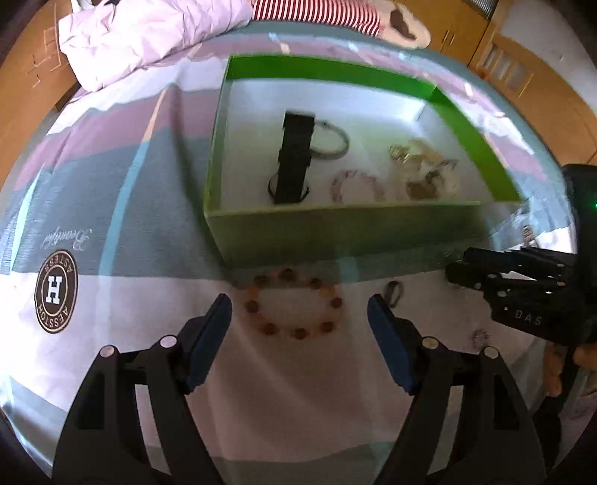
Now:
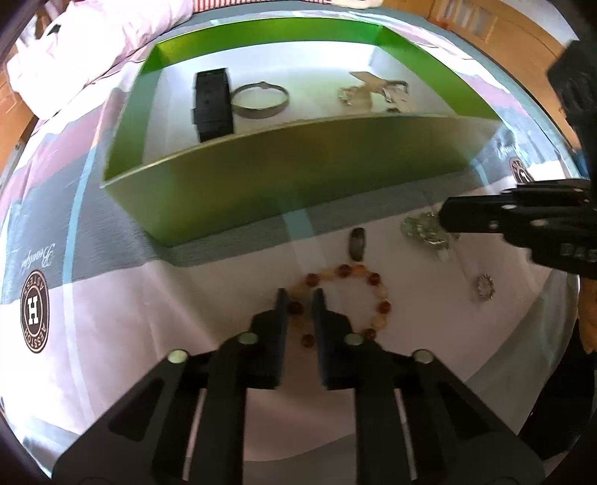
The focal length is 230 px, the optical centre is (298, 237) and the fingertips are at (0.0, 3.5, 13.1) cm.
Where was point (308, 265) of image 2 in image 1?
[354, 305]
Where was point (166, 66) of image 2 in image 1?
[235, 81]
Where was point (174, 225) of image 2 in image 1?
[249, 255]
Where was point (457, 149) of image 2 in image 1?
[482, 220]
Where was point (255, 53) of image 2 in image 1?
[320, 90]
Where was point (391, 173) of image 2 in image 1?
[428, 238]
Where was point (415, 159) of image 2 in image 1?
[447, 228]
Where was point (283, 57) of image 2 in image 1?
[344, 98]
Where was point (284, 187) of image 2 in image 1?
[342, 238]
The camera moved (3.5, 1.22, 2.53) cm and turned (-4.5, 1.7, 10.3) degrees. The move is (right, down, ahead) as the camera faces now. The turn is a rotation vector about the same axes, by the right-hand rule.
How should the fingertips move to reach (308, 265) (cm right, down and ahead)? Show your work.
In image 1: (354, 305)
Lens distortion: too large to triangulate
Depth ~ 13.3 cm
Right of the camera = (x - centre x) * depth / focal length = (308 - 298) * 13.3 / 230 = 0.6 cm
Down from the camera = (y - centre y) * depth / focal length = (265 - 237) * 13.3 / 230 = 1.6 cm
Offset = (right, down, depth) - fingertips = (0.6, 1.6, 13.3) - (0.0, 3.5, 13.1) = (0.6, -1.9, 0.2) cm
If I closed now, would that point be between the fingertips? maybe
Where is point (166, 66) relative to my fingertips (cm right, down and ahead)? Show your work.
In image 1: (235, 81)
Lens distortion: too large to triangulate
Depth ~ 16.2 cm
Right of the camera ~ -14.0 cm
Down from the camera ~ -18.2 cm
Offset = (right, down, depth) - fingertips = (-14.0, -18.2, 16.2) - (0.0, 3.5, 13.1) = (-14.0, -21.7, 3.1) cm
If I closed now, would that point be between the fingertips? no
